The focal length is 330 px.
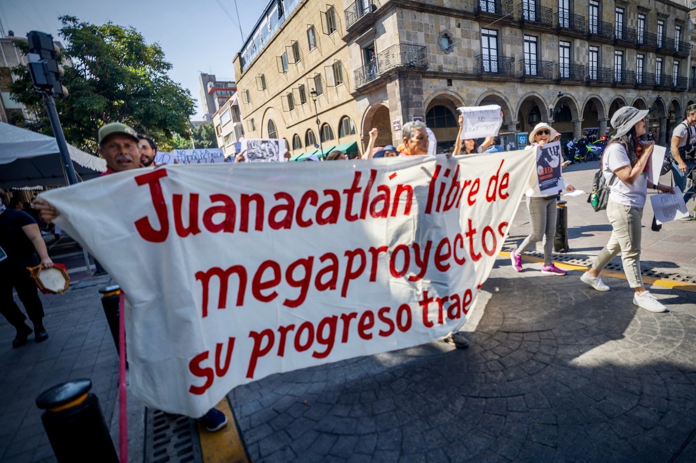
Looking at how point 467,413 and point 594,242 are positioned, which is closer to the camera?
point 467,413

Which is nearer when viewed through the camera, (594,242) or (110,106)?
(594,242)

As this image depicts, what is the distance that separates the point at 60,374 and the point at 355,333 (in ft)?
10.3

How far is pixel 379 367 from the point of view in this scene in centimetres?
278

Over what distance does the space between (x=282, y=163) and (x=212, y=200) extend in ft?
1.70

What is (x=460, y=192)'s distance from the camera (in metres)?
2.87

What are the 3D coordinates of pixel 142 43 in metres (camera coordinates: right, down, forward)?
(-12.75, -11.70, 20.25)

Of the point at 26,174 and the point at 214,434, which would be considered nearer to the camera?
the point at 214,434

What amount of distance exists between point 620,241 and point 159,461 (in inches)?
168

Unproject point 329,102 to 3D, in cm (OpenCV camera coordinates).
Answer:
(-134, -960, 2416)

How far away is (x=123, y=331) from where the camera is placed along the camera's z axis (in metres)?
1.95

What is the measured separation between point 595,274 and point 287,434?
11.7ft

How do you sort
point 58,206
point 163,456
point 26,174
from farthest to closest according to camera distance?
point 26,174 > point 163,456 > point 58,206

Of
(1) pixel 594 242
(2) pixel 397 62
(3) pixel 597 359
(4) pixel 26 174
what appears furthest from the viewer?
(2) pixel 397 62

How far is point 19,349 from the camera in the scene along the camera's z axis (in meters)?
4.00

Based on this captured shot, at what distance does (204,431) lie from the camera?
2.28 metres

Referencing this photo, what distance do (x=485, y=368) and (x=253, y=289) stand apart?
1.91 meters

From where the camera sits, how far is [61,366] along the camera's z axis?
3.44 meters

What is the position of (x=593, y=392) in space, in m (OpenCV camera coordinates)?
(1.67, 1.09, 2.21)

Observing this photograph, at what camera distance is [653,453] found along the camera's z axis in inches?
68.2

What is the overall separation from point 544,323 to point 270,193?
2.83 meters

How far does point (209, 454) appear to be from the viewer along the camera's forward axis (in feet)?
6.77

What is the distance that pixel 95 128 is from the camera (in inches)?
707
